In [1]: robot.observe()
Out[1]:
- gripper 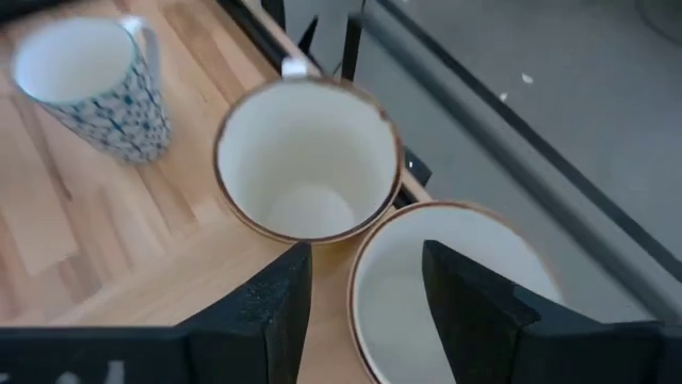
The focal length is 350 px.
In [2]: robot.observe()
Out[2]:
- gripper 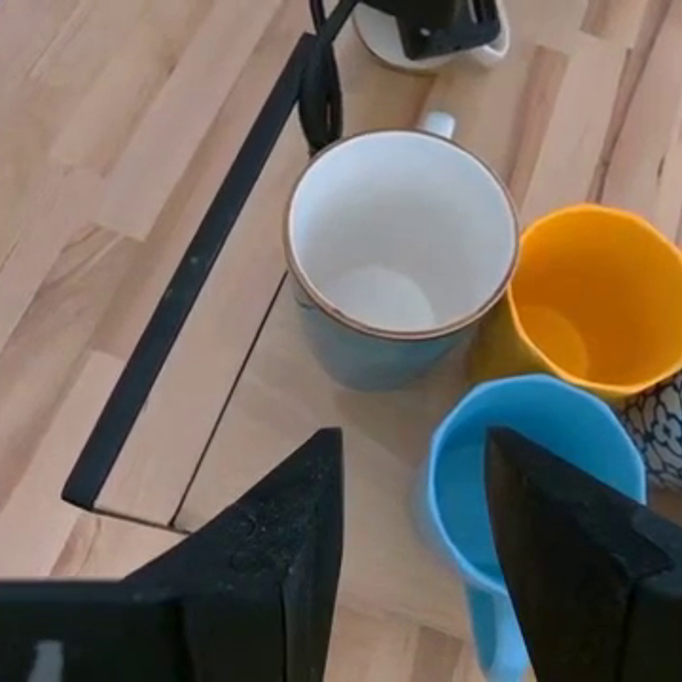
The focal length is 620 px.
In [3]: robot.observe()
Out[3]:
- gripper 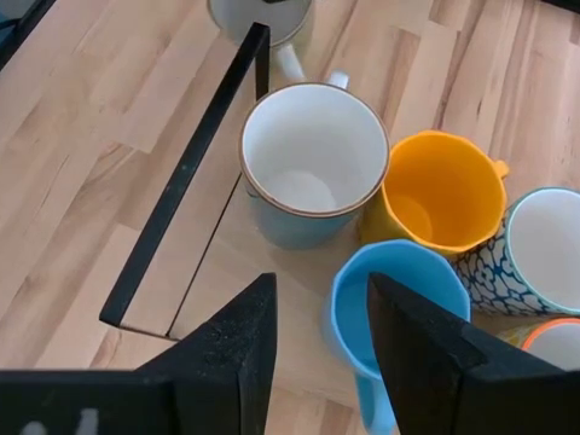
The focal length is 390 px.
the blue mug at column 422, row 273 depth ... 27 centimetres
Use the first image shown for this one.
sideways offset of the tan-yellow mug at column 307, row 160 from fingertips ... 3 centimetres to the left
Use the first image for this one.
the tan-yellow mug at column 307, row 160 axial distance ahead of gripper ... 8 centimetres
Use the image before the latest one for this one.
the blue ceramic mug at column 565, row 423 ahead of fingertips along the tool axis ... 15 centimetres
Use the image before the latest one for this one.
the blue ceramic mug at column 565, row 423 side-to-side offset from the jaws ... 8 centimetres to the right
